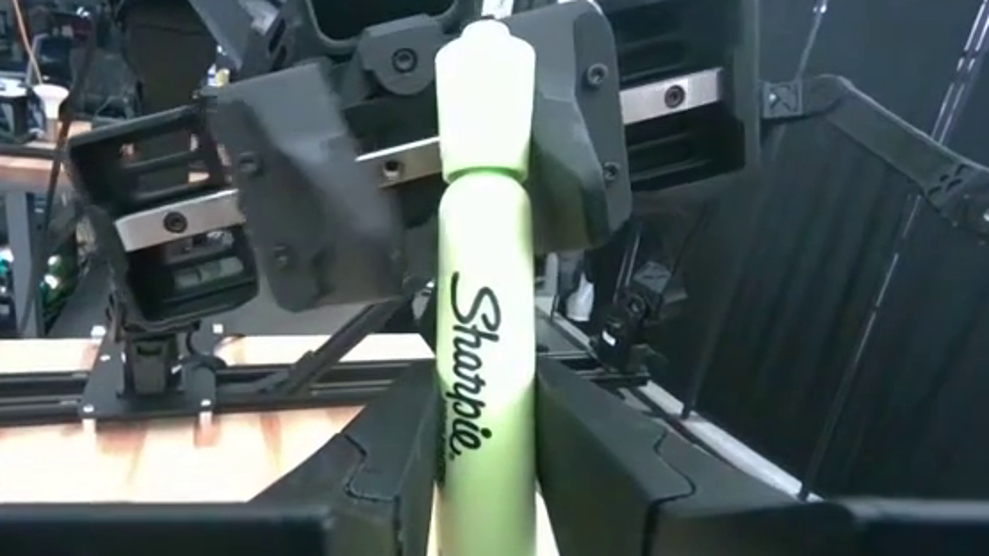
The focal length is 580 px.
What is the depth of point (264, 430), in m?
0.607
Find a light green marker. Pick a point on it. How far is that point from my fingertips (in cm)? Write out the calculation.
Where the fingertips would meet: at (488, 389), depth ≈ 11.0 cm
Light green marker: at (474, 319), depth ≈ 10.0 cm
Forward = object depth - fingertip depth = 10.0 - 11.0 = -1.0 cm
Right of the fingertips ≈ -0.3 cm
Down from the fingertips ≈ -1.4 cm
Total distance = √(forward² + right² + down²) = √((-1.0)² + (-0.3)² + (-1.4)²) = 1.7 cm
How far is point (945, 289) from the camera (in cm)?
167.8
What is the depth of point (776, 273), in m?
2.192
